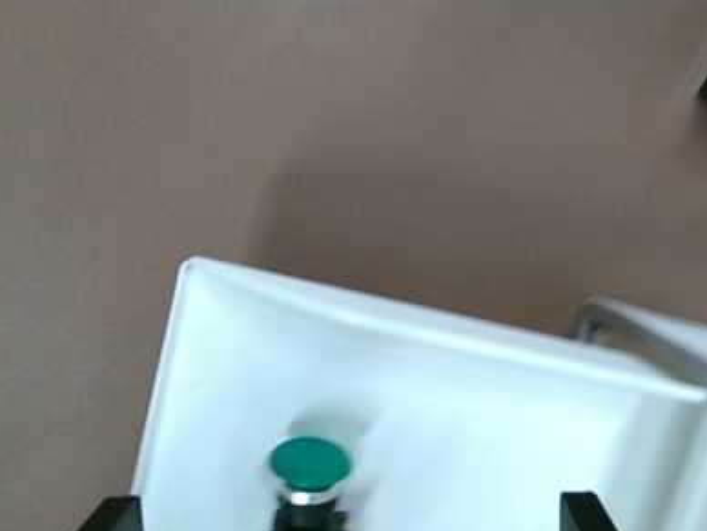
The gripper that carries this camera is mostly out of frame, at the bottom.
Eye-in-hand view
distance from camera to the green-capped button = 0.327m.
